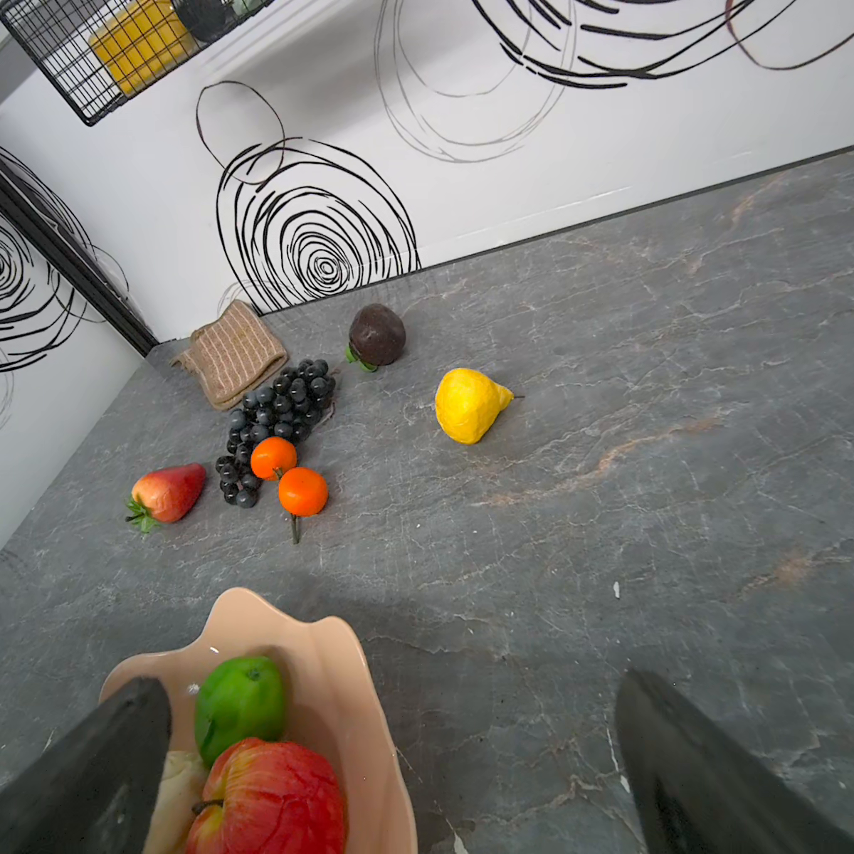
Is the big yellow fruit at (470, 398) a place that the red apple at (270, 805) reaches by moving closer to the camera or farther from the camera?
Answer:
farther
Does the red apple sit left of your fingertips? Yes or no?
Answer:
yes
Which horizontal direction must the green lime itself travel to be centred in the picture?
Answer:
right
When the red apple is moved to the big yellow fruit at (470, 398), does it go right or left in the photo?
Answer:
right
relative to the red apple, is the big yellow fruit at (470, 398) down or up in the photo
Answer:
up
